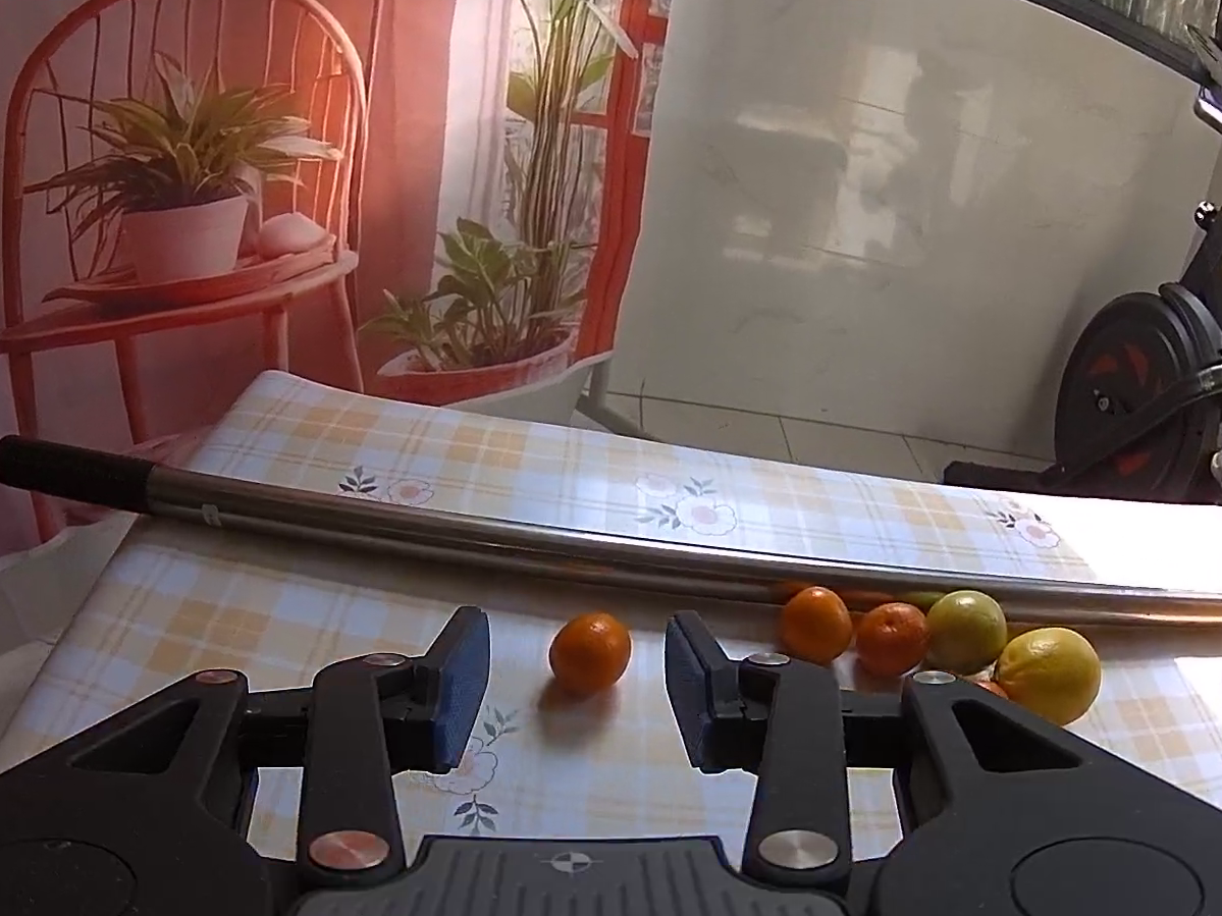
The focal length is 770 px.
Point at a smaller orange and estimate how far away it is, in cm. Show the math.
Location: (589, 650)
Edges: (552, 667), (630, 638)
Span in pixels = √((630 - 552)² + (667 - 638)²) = 83 px
Real span ≈ 3.8 cm
Depth = focal length · real span / span in pixels = 770 · 3.8 / 83 = 35.3 cm
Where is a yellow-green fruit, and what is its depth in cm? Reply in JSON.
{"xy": [1048, 669], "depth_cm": 31.9}
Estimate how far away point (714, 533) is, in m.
0.460
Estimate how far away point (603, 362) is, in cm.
130.4
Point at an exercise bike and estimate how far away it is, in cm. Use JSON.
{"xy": [1156, 397], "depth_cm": 105.6}
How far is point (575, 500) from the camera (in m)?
0.469
